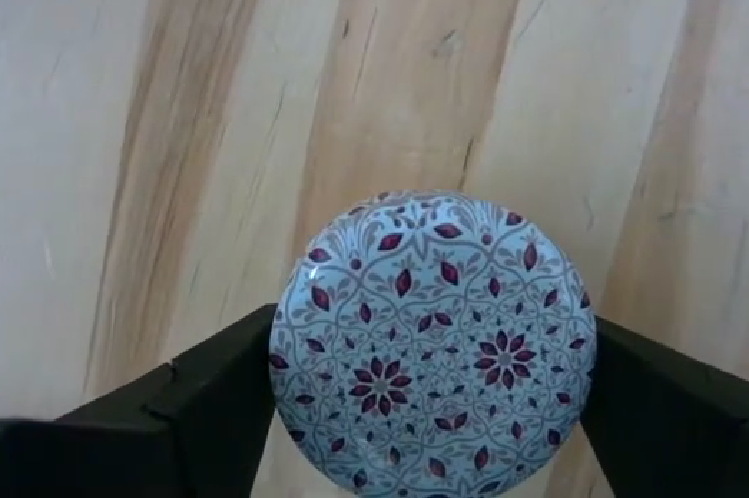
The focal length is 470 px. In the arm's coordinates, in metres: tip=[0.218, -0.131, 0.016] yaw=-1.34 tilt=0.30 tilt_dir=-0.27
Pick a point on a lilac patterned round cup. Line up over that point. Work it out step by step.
Lilac patterned round cup: at (431, 348)
Spot straight below the gripper: (423, 325)
Gap right in the picture ≈ -0.005 m
Gap up in the picture ≈ 0.003 m
Picture right, in the arm's axes = (cos(yaw), sin(yaw)) = (cos(-1.34), sin(-1.34)) = (0.229, -0.973)
Picture up, in the arm's axes = (-sin(yaw), cos(yaw)) = (0.973, 0.229)
Move = gap right × picture right + gap up × picture up = -0.005 × (0.229, -0.973) + 0.003 × (0.973, 0.229) = (0.002, 0.006) m
New position = tip + move = (0.218, -0.131) + (0.002, 0.006) = (0.220, -0.125) m
Distance to move = √(0.002² + 0.006²) = 0.006 m
Lined up before moving (within 0.02 m)? 0.006 < 0.02, so yes
